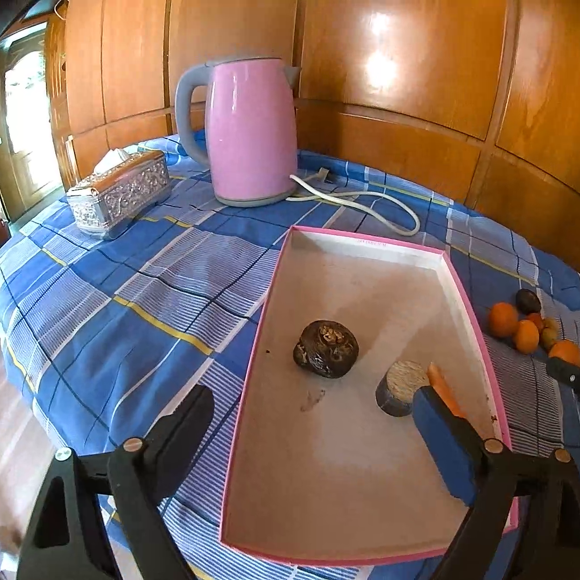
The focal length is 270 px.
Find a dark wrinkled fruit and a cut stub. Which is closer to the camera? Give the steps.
Dark wrinkled fruit: at (326, 342), depth ≈ 20.0 cm
Cut stub: at (402, 386), depth ≈ 17.7 cm
Compare the depths: 17.7 < 20.0
Closer: cut stub
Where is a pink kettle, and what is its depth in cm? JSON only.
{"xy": [250, 134], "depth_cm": 32.3}
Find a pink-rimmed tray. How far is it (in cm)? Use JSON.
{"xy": [279, 286], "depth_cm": 25.1}
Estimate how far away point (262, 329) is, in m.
0.202
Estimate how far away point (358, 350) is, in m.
0.208
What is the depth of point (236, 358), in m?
0.214
